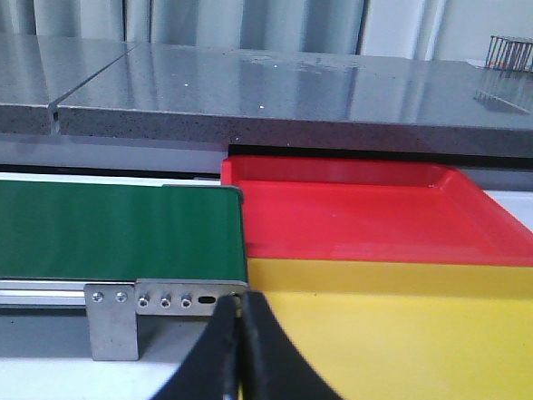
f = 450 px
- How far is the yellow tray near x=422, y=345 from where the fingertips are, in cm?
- 29.0 cm.
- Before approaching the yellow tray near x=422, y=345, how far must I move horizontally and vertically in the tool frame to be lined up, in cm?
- 14.1 cm right / 15.7 cm down.
